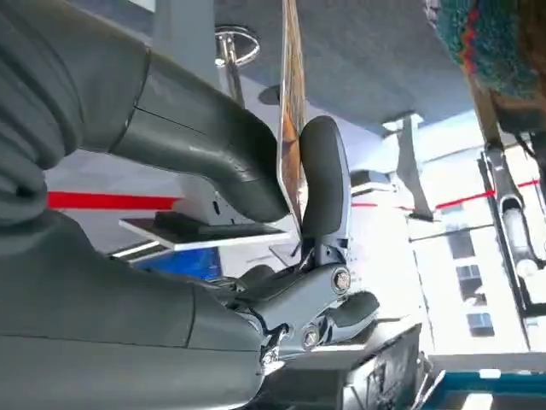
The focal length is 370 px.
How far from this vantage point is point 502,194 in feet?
5.421

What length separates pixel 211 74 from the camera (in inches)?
55.74

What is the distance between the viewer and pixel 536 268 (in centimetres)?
155.9

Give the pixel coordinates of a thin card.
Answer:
(289,111)

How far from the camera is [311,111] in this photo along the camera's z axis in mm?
3092
